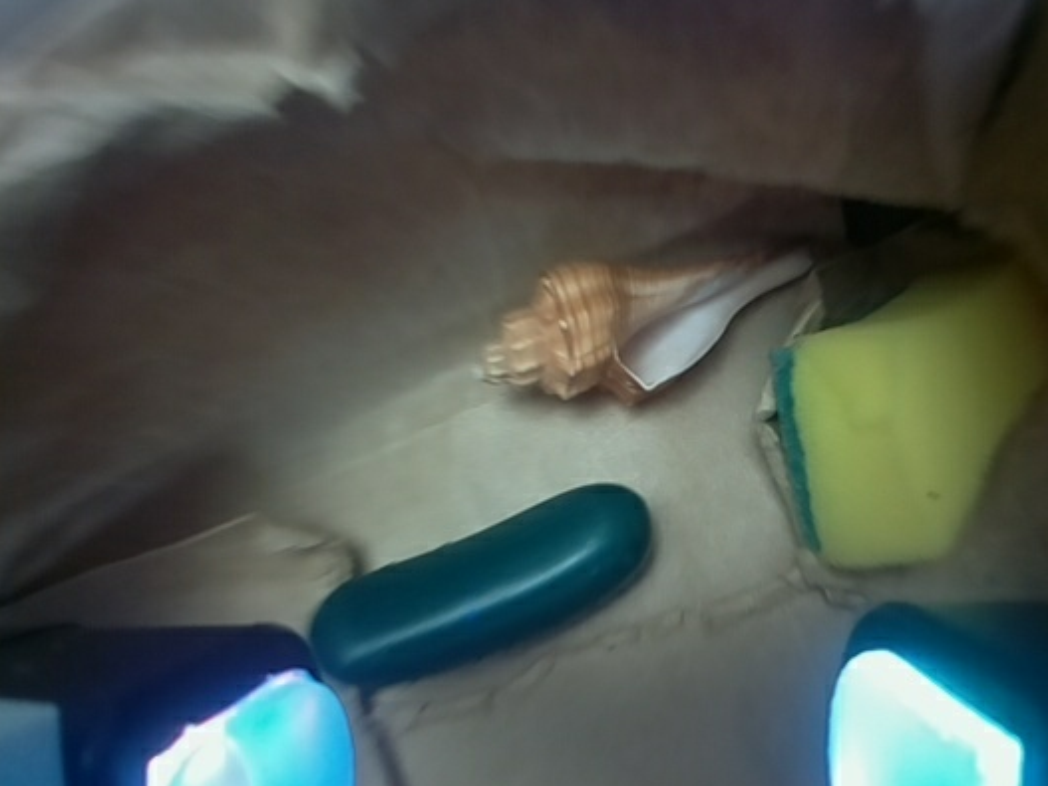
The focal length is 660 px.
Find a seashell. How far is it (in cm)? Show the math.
Pixel: (615, 329)
Endpoints: (644, 269), (651, 392)
Apparent span = sqrt((651 - 644)^2 + (392 - 269)^2) = 123 px
Real span ≈ 2.7 cm
Distance = focal length * real span / apparent span = 660 * 2.7 / 123 = 14.5 cm
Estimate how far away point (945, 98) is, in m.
0.076
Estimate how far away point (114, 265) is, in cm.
10.7
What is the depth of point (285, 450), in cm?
15.7
